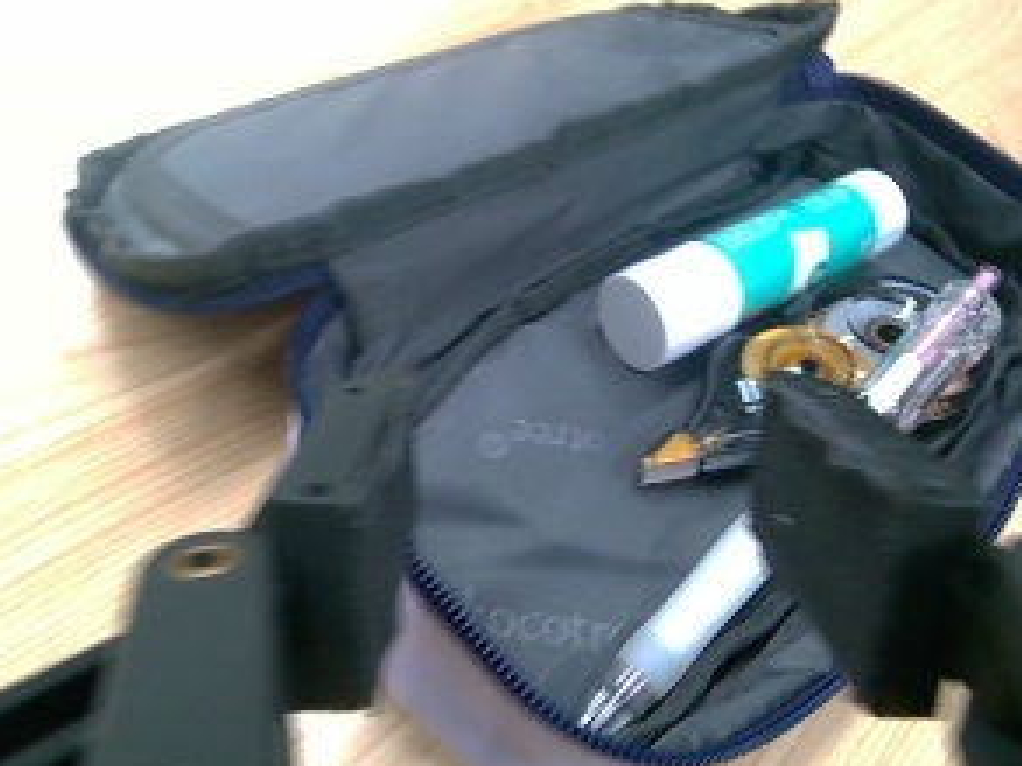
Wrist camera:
Question: If the photo were a map with north at the top, would the white pen @ (680, 627) be south of the glue stick @ (750, 264)?
Answer: yes

Question: Reading the picture as a north-up map, is the white pen @ (680, 627) further north than the glue stick @ (750, 264)?
Answer: no

